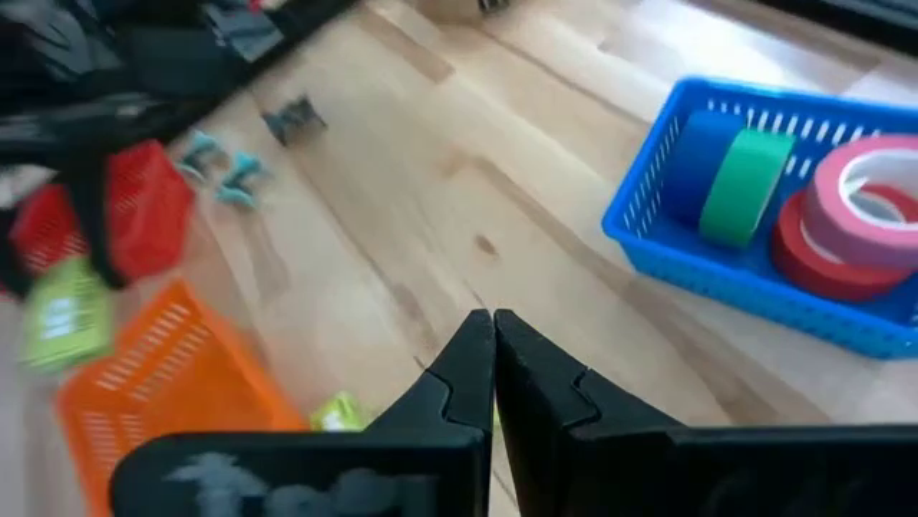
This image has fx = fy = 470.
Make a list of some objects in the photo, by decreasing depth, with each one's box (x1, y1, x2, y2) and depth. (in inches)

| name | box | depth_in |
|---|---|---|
| teal plastic part | [179, 131, 225, 181] | 18.4 |
| orange plastic basket | [56, 280, 307, 517] | 13.9 |
| blue tape roll | [661, 111, 746, 228] | 9.4 |
| red tape roll | [772, 184, 918, 302] | 9.1 |
| green tape roll | [699, 129, 796, 248] | 8.8 |
| pink tape roll | [803, 135, 918, 267] | 8.1 |
| blue plastic basket | [602, 78, 918, 359] | 7.3 |

